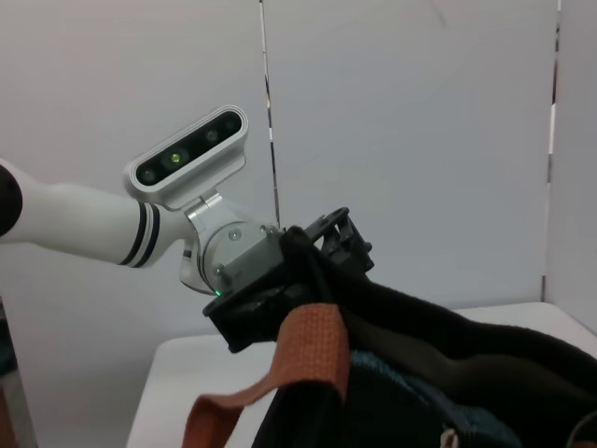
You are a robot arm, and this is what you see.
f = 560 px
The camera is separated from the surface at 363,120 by 78.0 cm.
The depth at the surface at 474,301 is 87.3 cm.
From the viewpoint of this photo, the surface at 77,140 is 74.8 cm away.
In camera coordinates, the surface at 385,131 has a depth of 78.7 cm.
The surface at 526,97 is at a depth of 79.5 cm.
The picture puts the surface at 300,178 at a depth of 79.4 cm.
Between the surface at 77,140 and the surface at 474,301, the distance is 61.7 cm.
